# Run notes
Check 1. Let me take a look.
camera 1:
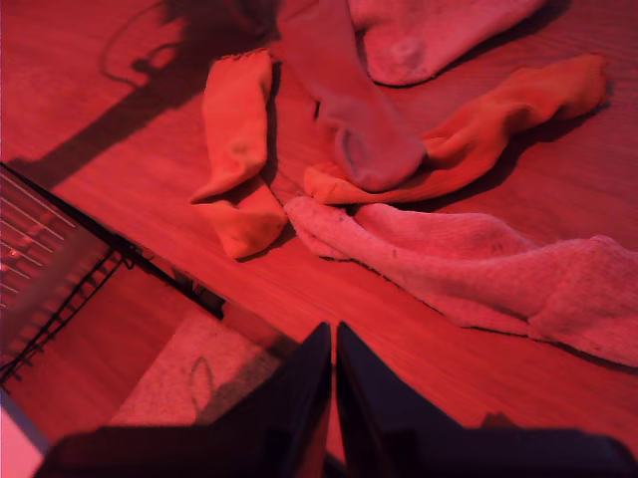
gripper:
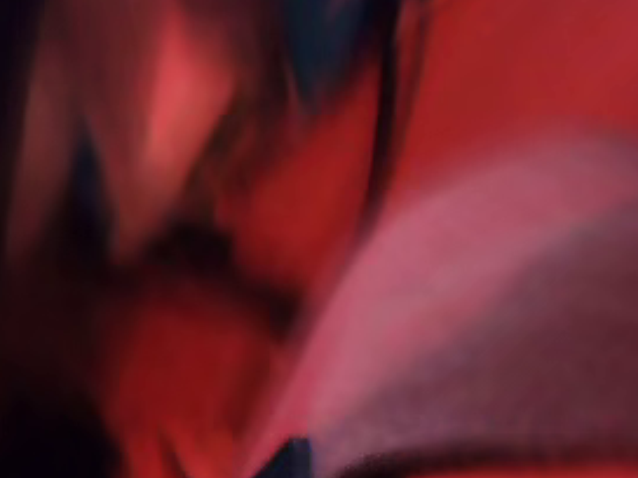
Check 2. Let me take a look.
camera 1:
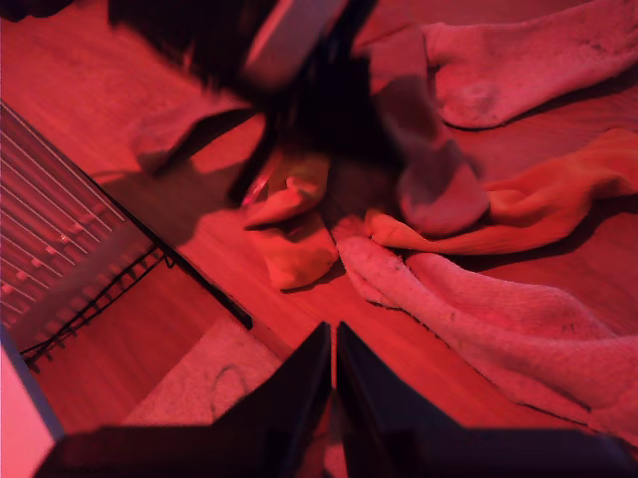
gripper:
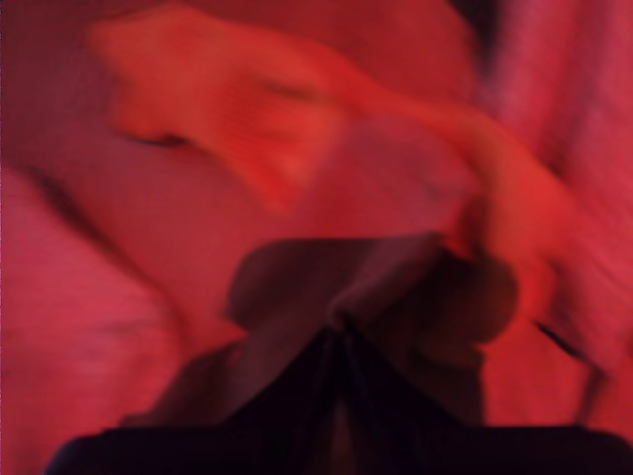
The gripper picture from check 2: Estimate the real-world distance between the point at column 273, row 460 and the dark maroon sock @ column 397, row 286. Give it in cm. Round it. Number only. 8
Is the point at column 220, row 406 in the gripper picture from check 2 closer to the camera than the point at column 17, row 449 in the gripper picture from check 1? yes
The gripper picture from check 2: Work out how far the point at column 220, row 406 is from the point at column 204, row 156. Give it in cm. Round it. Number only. 11
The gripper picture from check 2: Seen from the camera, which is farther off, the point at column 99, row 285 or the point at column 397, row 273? point at column 99, row 285
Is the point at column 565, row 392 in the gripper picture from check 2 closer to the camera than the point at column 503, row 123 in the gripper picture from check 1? yes
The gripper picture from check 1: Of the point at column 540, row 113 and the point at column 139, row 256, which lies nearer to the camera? point at column 540, row 113
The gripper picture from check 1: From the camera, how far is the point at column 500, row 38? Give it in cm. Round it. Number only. 29
